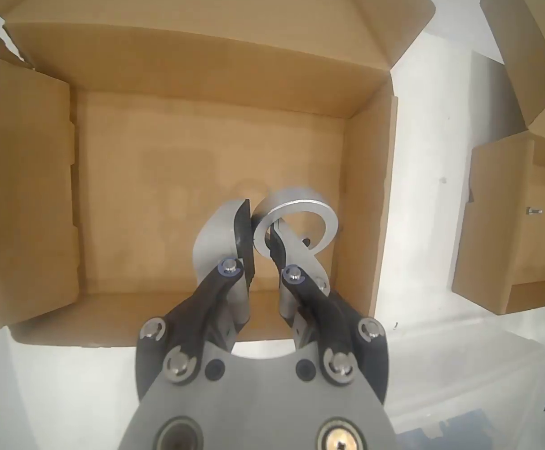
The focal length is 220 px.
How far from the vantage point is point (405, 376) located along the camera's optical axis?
0.326 m

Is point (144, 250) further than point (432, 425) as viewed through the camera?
No

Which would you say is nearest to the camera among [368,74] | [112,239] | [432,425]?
[368,74]

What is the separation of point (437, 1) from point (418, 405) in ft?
1.989

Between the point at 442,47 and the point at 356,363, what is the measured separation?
391 mm

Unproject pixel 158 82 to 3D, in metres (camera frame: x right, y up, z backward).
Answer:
(-0.104, 0.130, -0.184)

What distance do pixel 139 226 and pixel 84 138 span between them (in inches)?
3.90

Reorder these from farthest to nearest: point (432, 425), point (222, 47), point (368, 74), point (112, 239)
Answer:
1. point (432, 425)
2. point (112, 239)
3. point (368, 74)
4. point (222, 47)

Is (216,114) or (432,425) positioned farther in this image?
(432,425)

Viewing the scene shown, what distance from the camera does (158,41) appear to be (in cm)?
14.8

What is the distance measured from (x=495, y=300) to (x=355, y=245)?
0.674 feet

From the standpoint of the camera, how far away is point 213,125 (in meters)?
0.217

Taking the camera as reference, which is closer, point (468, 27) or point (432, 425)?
point (468, 27)

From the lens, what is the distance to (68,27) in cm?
12.9

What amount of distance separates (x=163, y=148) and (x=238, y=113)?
8.5 centimetres

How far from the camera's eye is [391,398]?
325mm

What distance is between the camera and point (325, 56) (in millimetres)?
171

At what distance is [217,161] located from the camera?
0.223 m

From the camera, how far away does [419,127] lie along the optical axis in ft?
0.885

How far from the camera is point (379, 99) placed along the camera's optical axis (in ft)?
0.643

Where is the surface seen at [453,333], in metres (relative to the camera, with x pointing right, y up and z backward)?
(0.285, -0.171, -0.334)

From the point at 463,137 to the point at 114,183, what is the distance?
43.2 centimetres

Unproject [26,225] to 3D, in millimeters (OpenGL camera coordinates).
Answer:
(-197, -1, -151)
